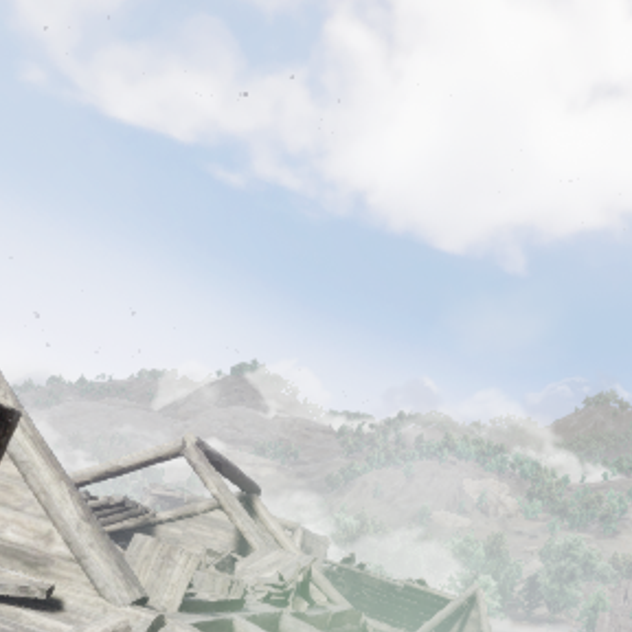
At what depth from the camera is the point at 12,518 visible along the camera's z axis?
352 inches

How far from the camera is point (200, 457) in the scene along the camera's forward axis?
1853 centimetres

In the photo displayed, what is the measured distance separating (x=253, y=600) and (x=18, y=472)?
18.8 feet

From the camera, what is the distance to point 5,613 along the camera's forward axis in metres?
7.76

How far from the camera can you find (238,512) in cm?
1772

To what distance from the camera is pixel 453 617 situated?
1325 inches

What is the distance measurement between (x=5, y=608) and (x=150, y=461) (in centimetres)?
1098

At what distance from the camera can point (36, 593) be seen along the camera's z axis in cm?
795

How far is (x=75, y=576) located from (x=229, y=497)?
9.61m

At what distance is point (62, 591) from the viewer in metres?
8.37

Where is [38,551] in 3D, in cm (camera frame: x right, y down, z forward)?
(-307, 280, 869)

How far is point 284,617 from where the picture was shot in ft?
39.6

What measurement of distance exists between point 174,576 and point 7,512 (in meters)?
2.02

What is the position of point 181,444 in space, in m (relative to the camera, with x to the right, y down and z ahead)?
(-3.21, 3.43, 18.73)

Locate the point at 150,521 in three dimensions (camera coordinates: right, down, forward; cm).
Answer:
(-488, 658, 2283)

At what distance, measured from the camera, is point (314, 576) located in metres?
21.0
